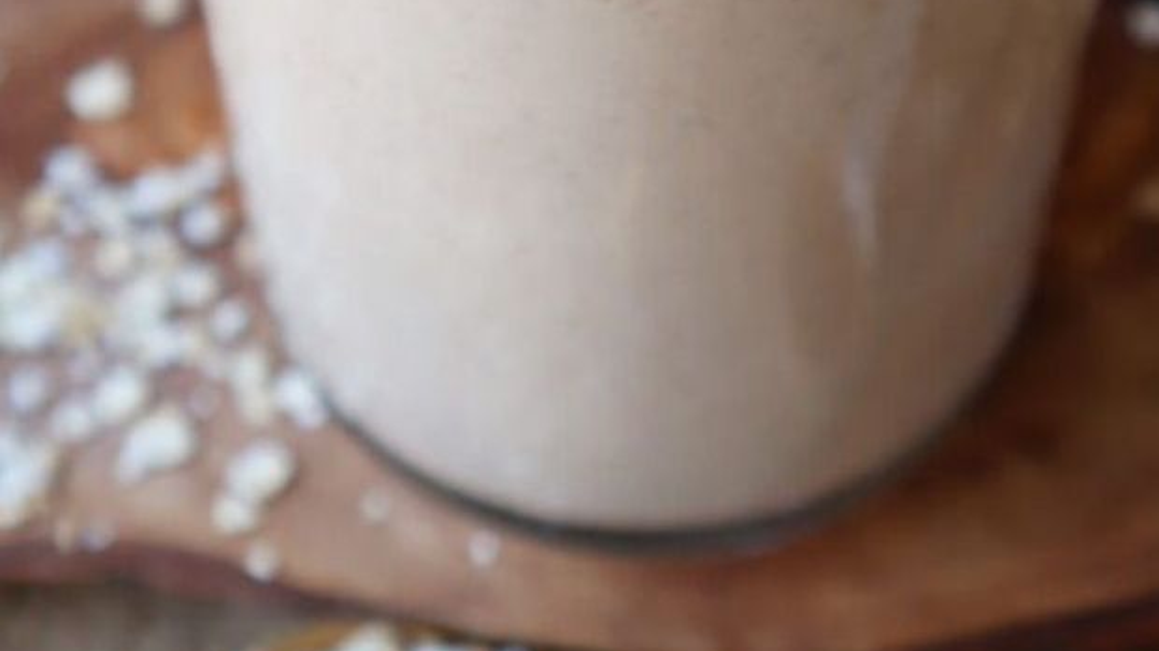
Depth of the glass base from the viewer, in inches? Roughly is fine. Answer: Approximately 14 in.
